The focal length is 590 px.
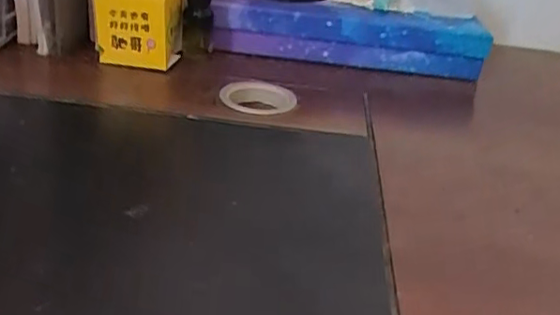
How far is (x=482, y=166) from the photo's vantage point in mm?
401

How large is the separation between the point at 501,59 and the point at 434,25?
0.467ft

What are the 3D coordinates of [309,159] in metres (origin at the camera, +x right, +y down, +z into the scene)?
(0.019, 0.001, 0.382)

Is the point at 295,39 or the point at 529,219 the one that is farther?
the point at 295,39

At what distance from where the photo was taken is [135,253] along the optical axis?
0.43m

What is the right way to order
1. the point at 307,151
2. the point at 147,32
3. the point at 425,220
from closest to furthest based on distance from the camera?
the point at 425,220
the point at 307,151
the point at 147,32

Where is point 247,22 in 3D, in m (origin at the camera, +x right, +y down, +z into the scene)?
(-0.028, -0.116, 0.509)

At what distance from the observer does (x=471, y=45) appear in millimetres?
544

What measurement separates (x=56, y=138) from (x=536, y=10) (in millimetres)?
546

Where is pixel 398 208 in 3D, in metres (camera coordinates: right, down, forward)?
(0.067, 0.029, 0.333)

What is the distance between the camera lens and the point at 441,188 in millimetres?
364

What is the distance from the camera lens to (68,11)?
0.45m

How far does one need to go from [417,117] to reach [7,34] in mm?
353

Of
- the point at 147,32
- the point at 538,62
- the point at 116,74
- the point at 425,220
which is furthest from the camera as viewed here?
the point at 538,62

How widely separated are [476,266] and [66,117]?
29.2 centimetres

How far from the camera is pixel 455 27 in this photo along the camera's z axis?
0.55 metres

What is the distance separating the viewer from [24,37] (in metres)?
0.49

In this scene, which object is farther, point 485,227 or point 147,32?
point 147,32

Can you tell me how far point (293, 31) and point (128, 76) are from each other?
0.15m

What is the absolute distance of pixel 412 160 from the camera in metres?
0.39

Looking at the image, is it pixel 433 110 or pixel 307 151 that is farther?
pixel 433 110

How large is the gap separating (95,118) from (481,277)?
272mm

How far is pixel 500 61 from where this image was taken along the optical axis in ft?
2.14
